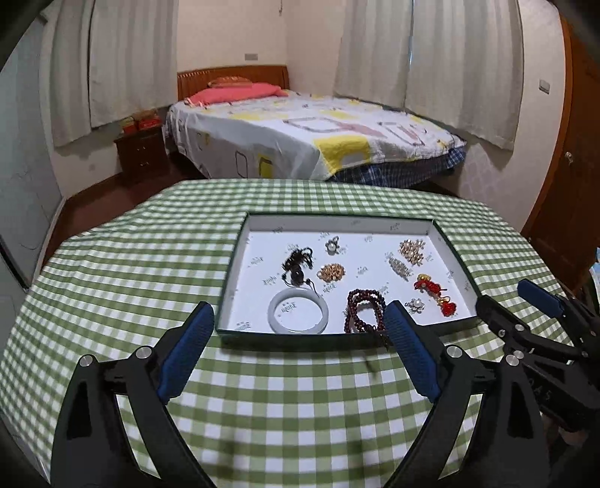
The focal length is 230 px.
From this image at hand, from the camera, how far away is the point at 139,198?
146.9cm

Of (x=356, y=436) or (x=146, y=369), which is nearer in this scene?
(x=146, y=369)

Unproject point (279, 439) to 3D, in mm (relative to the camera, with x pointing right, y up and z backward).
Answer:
(-19, -175, -148)

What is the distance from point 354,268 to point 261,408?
0.713 ft

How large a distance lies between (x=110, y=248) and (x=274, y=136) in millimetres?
553

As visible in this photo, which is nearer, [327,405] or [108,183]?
[327,405]

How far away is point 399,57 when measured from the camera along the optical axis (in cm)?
124.2

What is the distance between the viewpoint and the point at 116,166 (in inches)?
66.13

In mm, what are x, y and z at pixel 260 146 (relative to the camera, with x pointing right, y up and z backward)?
(-134, 321, -728)

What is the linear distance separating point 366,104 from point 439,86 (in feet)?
2.149

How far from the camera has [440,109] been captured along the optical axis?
4.070ft

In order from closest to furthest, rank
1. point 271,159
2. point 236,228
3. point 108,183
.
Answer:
point 236,228, point 271,159, point 108,183

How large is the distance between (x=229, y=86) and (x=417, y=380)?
233.3cm

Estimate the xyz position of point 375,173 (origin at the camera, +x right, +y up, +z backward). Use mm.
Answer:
(248, 224, -711)

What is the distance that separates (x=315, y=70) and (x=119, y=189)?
7.657ft

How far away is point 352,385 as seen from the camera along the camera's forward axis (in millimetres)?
192

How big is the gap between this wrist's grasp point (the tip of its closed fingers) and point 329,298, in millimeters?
155

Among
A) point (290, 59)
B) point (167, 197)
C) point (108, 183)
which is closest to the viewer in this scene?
point (167, 197)

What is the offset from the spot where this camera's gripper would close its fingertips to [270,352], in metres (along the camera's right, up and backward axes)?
(-0.030, -0.080, -0.090)

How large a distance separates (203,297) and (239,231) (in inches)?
4.17

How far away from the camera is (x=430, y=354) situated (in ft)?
0.227

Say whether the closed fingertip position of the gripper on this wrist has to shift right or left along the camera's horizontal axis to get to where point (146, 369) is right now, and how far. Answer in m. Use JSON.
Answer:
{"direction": "left", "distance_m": 0.053}

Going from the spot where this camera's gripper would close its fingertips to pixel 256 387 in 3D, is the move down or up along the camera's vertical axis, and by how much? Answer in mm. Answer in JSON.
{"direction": "down", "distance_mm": 105}

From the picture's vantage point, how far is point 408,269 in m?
0.315

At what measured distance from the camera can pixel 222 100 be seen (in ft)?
5.337

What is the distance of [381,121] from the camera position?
1.052 meters

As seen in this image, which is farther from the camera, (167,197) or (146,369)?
(167,197)
